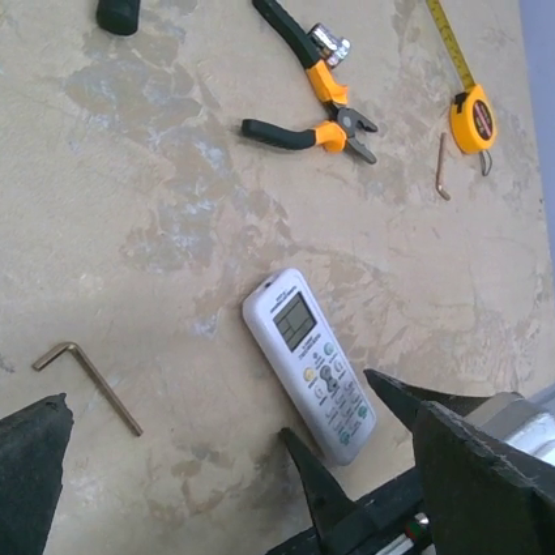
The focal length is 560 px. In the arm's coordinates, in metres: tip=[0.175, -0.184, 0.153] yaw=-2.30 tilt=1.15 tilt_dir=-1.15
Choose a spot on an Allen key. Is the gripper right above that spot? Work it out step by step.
Allen key: at (65, 346)
Going straight down, the gripper lands at: (37, 404)
Gap right in the image ≈ 0.011 m
Gap up in the image ≈ 0.027 m
Image right, in the arm's axes = (cos(yaw), sin(yaw)) = (cos(-2.30), sin(-2.30)) = (-0.666, -0.746)
Image up, in the arm's axes = (-sin(yaw), cos(yaw)) = (0.746, -0.666)
Move = gap right × image right + gap up × image up = 0.011 × (-0.666, -0.746) + 0.027 × (0.746, -0.666) = (0.013, -0.026) m
Goal = tip + move = (0.175, -0.184) + (0.013, -0.026) = (0.188, -0.210) m
Distance to move = √(0.013² + (-0.026)²) = 0.029 m
Lined up (within 0.02 m)? 0.029 ≥ 0.02, so no
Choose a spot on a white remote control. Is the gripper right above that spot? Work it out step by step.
White remote control: at (281, 310)
Going straight down, the gripper lands at: (37, 404)
Gap right in the image ≈ 0.131 m
Gap up in the image ≈ 0.056 m
Image right, in the arm's axes = (cos(yaw), sin(yaw)) = (cos(-2.30), sin(-2.30)) = (-0.666, -0.746)
Image up, in the arm's axes = (-sin(yaw), cos(yaw)) = (0.746, -0.666)
Move = gap right × image right + gap up × image up = 0.131 × (-0.666, -0.746) + 0.056 × (0.746, -0.666) = (-0.045, -0.135) m
Goal = tip + move = (0.175, -0.184) + (-0.045, -0.135) = (0.130, -0.319) m
Distance to move = √((-0.045)² + (-0.135)²) = 0.142 m
Lined up (within 0.02 m)? 0.142 ≥ 0.02, so no
